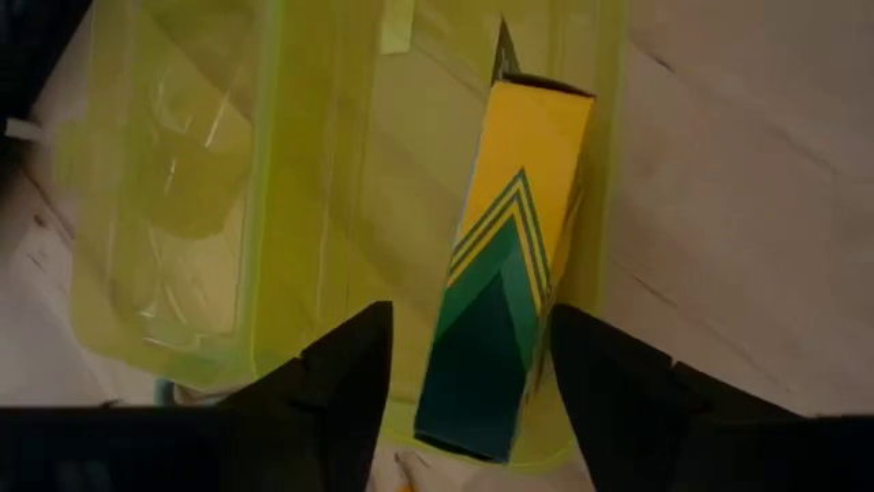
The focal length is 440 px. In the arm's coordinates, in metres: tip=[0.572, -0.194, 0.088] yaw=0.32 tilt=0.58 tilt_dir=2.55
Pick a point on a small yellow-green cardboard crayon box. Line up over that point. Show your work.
Small yellow-green cardboard crayon box: at (511, 250)
Spot straight below the gripper: (481, 328)
Offset right in the image ≈ 0.011 m
Offset up in the image ≈ 0.017 m
Image right, in the arm's axes = (cos(yaw), sin(yaw)) = (cos(0.32), sin(0.32)) = (0.949, 0.315)
Image up, in the arm's axes = (-sin(yaw), cos(yaw)) = (-0.315, 0.949)
Move = offset right × image right + offset up × image up = 0.011 × (0.949, 0.315) + 0.017 × (-0.315, 0.949) = (0.005, 0.020) m
New position = tip + move = (0.572, -0.194) + (0.005, 0.020) = (0.577, -0.174) m
Length of the move = √(0.005² + 0.020²) = 0.021 m
Lined up before the move (within 0.02 m)? 0.021 ≥ 0.02, so no
